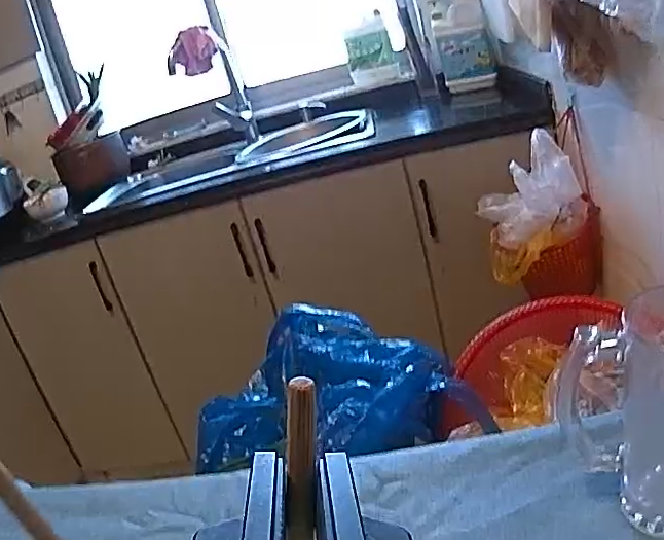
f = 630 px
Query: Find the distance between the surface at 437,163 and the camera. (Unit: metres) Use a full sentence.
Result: From the viewpoint of this photo, the surface at 437,163 is 1.310 metres away.
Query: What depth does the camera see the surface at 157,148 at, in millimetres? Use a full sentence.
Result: In this image, the depth of the surface at 157,148 is roughly 1886 millimetres.
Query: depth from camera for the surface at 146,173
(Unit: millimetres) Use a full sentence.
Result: The surface at 146,173 is at a depth of 1783 millimetres.
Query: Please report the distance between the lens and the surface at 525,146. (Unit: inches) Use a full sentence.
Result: The surface at 525,146 is at a depth of 50.5 inches.
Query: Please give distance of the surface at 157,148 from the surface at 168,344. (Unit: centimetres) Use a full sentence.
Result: The distance separating the surface at 157,148 and the surface at 168,344 is roughly 68.9 centimetres.
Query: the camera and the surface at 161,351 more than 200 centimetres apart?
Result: No
